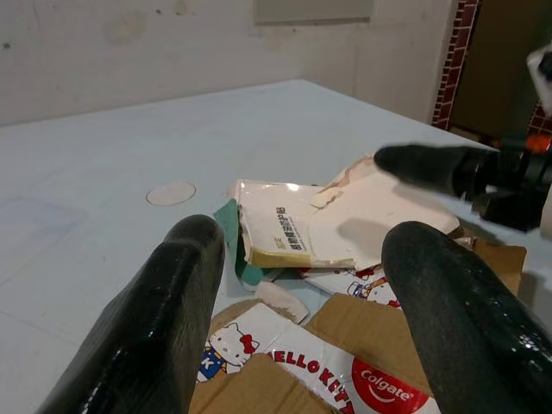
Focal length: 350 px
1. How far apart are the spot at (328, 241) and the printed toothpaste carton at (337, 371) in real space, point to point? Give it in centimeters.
11.0
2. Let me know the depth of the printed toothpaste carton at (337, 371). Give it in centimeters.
17.6
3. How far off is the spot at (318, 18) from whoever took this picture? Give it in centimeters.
80.6
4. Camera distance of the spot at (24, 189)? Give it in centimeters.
37.7
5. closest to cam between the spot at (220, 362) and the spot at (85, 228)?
spot at (220, 362)
